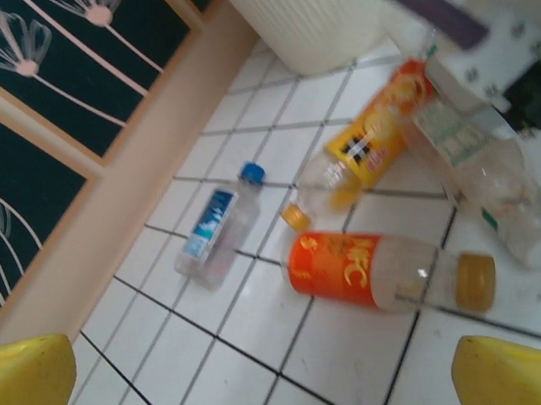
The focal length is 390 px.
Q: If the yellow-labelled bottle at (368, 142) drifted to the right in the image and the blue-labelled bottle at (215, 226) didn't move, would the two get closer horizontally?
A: no
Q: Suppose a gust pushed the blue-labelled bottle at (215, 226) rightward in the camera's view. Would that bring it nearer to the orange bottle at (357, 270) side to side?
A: yes
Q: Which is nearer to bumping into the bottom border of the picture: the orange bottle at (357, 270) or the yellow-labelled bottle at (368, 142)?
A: the orange bottle
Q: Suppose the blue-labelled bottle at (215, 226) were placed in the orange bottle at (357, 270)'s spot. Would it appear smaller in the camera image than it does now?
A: no
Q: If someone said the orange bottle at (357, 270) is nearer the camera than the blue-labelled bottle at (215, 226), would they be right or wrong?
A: right
